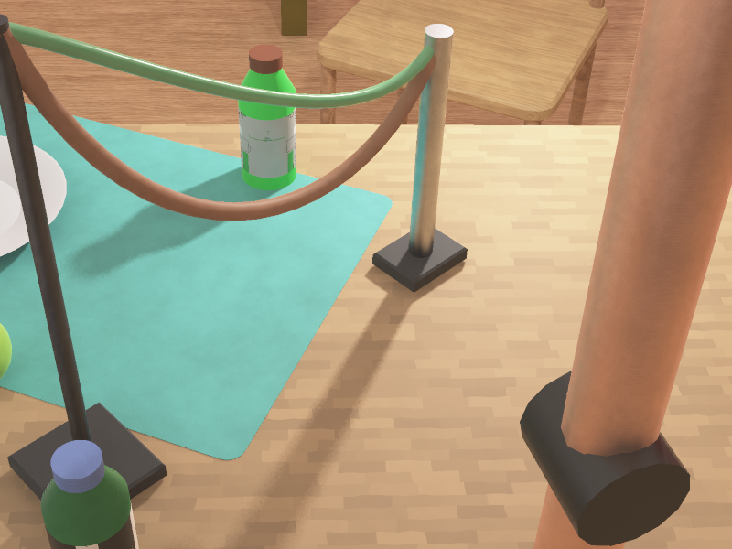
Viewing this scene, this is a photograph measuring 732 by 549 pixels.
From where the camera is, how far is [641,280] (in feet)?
1.571

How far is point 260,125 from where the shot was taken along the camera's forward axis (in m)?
1.021

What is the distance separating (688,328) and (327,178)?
0.381 m

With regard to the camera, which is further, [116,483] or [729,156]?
[116,483]

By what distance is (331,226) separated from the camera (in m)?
1.031

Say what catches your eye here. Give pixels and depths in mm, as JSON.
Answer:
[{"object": "bottle", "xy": [267, 124], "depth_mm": 1019}]

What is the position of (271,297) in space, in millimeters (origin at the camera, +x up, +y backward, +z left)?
(-20, -955, 81)

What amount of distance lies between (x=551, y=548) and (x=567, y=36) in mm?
1540

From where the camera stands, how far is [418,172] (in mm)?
921

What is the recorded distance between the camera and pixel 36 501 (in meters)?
0.789

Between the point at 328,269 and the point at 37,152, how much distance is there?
1.027 feet

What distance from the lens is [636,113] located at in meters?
0.438

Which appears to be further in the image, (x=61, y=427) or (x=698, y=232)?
(x=61, y=427)

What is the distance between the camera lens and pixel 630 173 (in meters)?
0.453

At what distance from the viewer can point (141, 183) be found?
692 mm

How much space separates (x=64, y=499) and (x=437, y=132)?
411 millimetres

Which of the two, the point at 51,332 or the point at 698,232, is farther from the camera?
the point at 51,332

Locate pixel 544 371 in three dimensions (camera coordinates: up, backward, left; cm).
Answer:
(-7.8, -90.2, -14.4)
